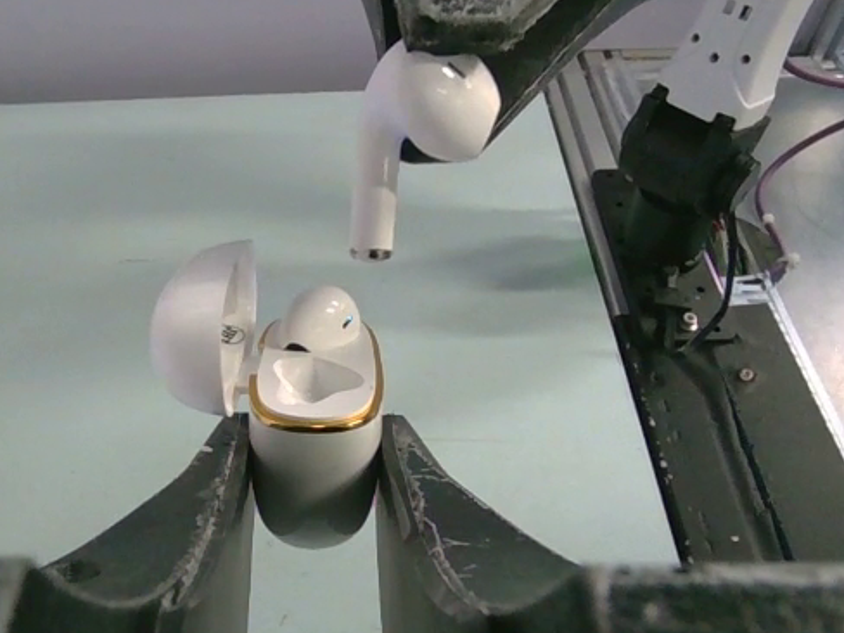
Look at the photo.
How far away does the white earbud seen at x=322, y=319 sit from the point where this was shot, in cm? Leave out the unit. 12
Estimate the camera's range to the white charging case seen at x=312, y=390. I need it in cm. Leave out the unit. 12
